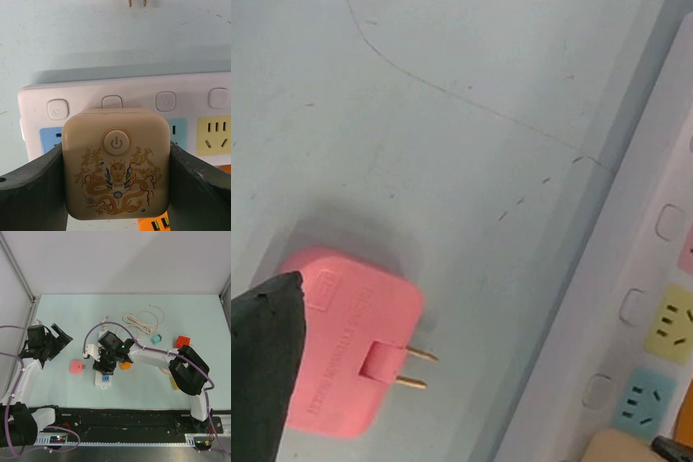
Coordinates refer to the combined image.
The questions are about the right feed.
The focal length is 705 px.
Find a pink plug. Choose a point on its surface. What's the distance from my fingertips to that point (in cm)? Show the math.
Where the fingertips would meet: at (509, 288), depth ≈ 14.9 cm
Pink plug: at (346, 342), depth ≈ 26.1 cm
Forward = object depth − fingertip depth = 26.1 − 14.9 = 11.2 cm
Right of the fingertips ≈ -6.2 cm
Down from the fingertips ≈ 3.4 cm
Total distance = √(forward² + right² + down²) = √(11.2² + (-6.2)² + 3.4²) = 13.2 cm
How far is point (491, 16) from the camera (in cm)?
28.9
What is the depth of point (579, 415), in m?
0.31
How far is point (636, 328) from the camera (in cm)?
32.3
